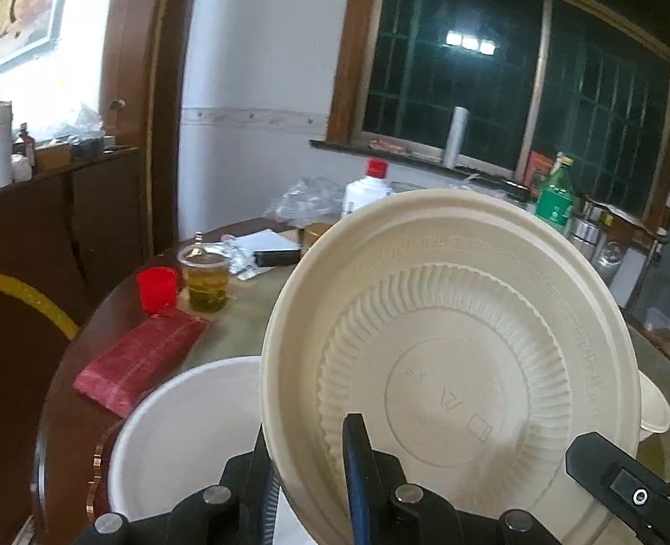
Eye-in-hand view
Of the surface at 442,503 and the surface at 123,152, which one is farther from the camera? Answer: surface at 123,152
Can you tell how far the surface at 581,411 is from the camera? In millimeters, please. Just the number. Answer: 116
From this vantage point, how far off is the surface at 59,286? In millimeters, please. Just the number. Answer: 921
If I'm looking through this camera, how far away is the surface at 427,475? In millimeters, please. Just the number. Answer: 119
